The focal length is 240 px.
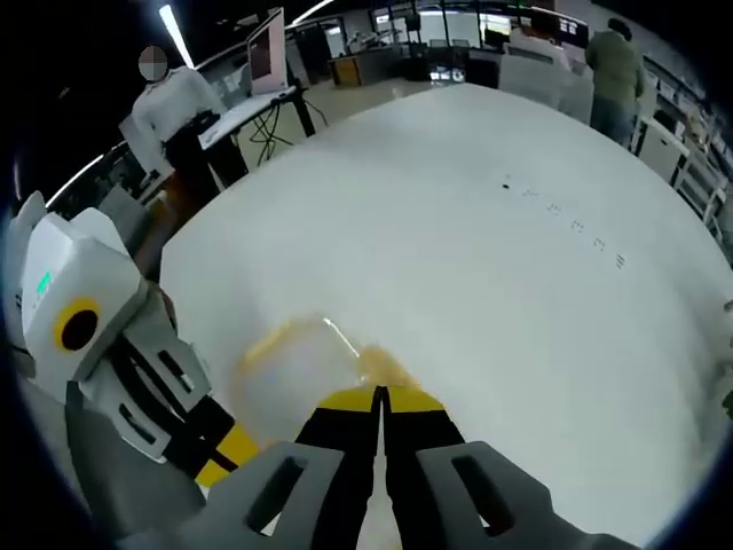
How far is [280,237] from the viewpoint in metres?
0.342

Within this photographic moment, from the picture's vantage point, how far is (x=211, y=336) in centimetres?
26.9

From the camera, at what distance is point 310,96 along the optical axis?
151.56 inches

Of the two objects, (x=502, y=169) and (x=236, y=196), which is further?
(x=236, y=196)

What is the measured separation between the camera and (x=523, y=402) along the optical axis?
0.167 metres

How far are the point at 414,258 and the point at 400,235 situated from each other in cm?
4.1

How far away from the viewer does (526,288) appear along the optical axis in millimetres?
226

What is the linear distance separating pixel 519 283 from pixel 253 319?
313 millimetres

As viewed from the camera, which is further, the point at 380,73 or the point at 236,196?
the point at 380,73

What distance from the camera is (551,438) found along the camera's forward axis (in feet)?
0.458

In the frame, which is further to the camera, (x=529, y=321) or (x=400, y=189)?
(x=400, y=189)

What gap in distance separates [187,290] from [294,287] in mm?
236

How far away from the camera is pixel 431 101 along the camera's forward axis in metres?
0.587

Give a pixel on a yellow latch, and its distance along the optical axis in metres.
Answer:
(384, 369), 0.213 metres

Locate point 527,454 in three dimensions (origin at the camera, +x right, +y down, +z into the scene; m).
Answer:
(0.133, 0.155, 0.139)

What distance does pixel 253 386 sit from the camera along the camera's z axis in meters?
0.223

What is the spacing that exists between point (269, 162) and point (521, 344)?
639 mm

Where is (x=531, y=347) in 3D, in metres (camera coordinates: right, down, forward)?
(0.150, 0.067, 0.192)
